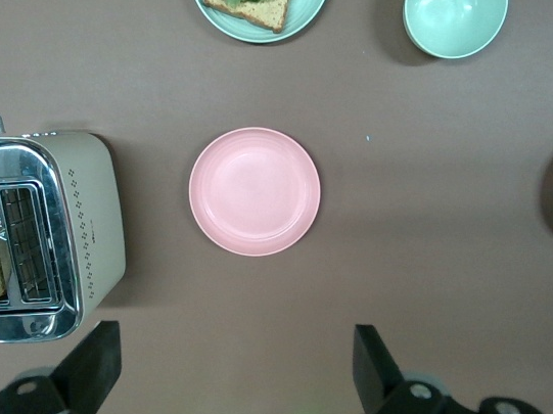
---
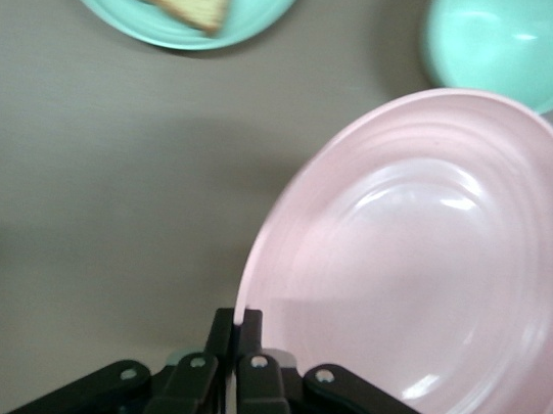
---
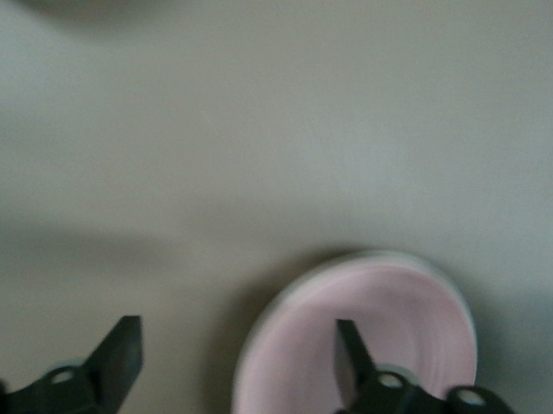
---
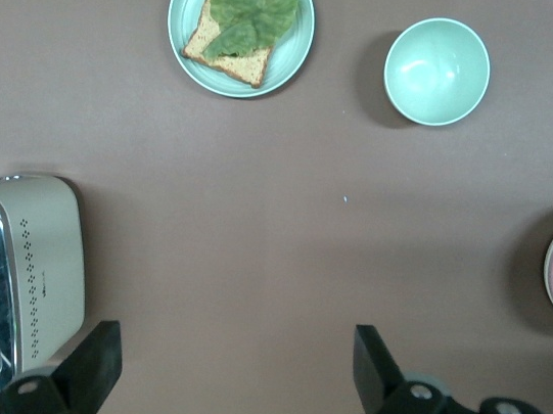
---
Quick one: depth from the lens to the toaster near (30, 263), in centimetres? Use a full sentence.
In this image, the depth of the toaster near (30, 263) is roughly 44.8 cm.
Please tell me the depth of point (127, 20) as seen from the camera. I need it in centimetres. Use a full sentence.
The z-distance from the camera to point (127, 20) is 54.5 cm.
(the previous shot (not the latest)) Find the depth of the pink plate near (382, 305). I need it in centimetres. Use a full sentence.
The image puts the pink plate near (382, 305) at a depth of 29.0 cm.
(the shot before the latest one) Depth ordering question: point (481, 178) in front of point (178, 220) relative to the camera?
no
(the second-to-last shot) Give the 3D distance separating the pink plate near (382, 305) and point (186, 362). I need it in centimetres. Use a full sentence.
The real-world distance between the pink plate near (382, 305) and point (186, 362) is approximately 14.6 cm.
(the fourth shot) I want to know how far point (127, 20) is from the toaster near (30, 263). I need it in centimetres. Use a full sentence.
The real-world distance between point (127, 20) and the toaster near (30, 263) is approximately 35.1 cm.
